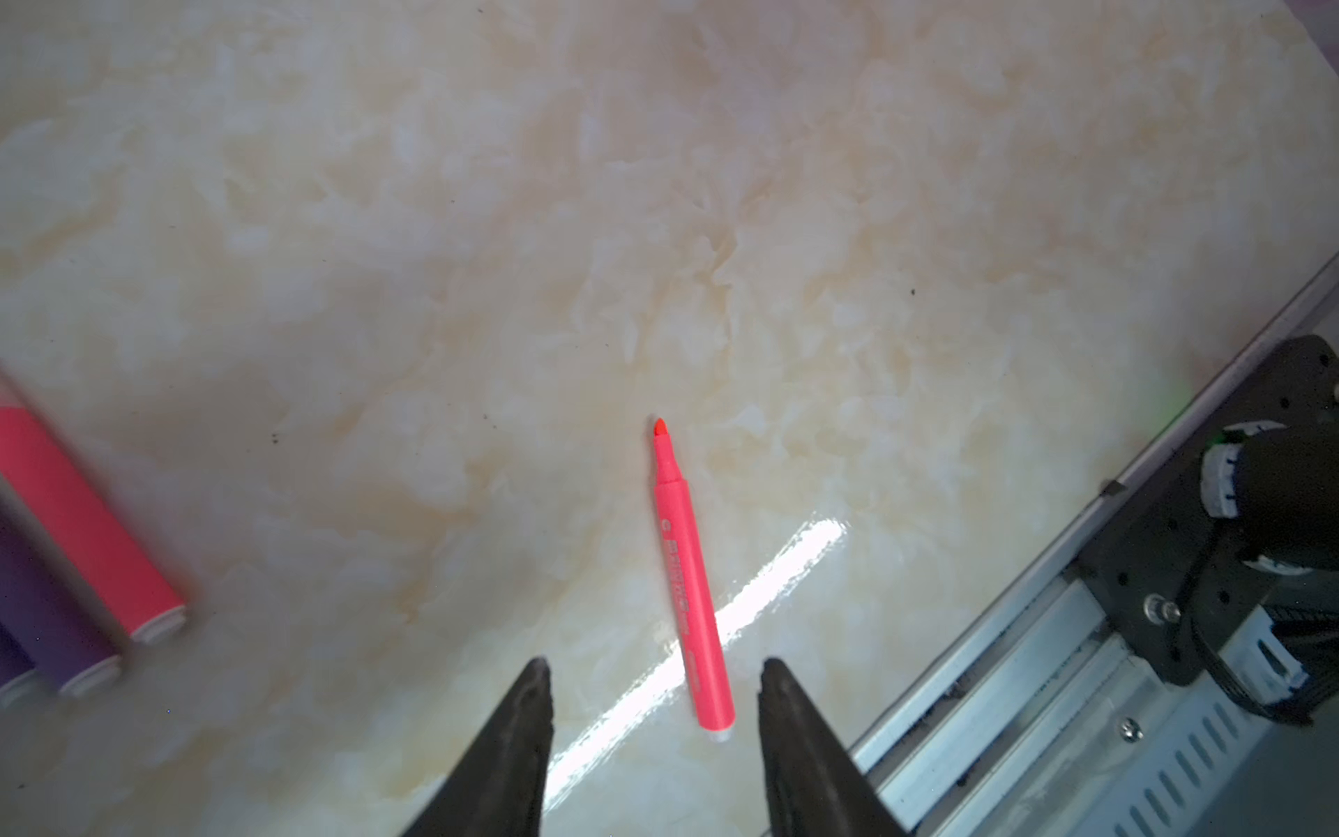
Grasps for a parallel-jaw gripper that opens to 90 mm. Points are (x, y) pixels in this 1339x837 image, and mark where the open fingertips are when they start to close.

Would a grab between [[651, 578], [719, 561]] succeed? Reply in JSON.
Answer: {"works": true}

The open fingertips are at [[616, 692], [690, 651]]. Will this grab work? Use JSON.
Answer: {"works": false, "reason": "misses"}

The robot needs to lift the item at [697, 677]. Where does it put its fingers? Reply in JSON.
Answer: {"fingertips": [[644, 582], [726, 559]]}

